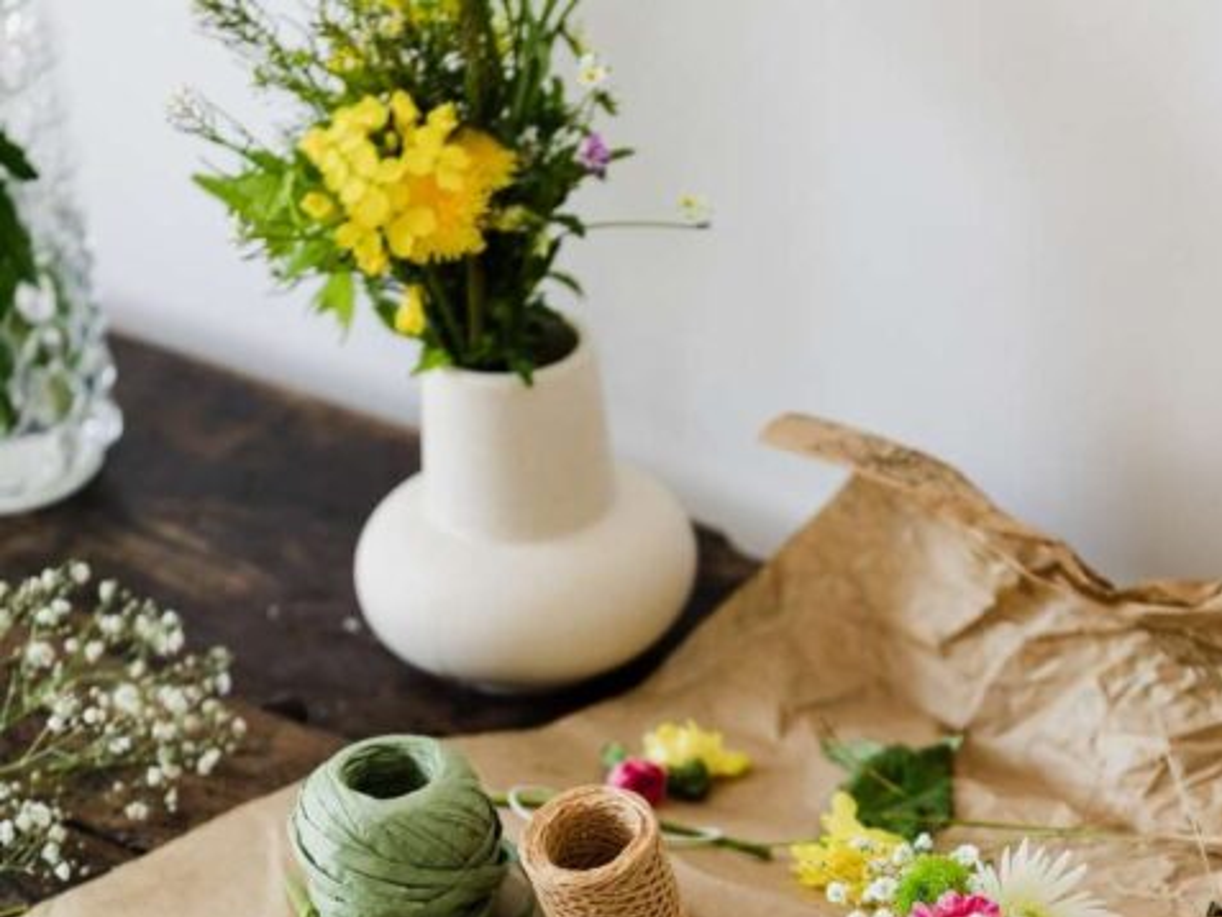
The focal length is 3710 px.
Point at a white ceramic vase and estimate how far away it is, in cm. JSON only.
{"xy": [523, 536], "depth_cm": 166.2}
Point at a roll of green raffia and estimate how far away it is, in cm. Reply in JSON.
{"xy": [411, 861], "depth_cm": 146.8}
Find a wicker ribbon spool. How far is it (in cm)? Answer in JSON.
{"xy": [605, 887], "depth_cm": 146.0}
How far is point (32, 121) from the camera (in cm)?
180.8
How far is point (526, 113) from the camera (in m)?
1.58
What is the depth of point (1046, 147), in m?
1.64
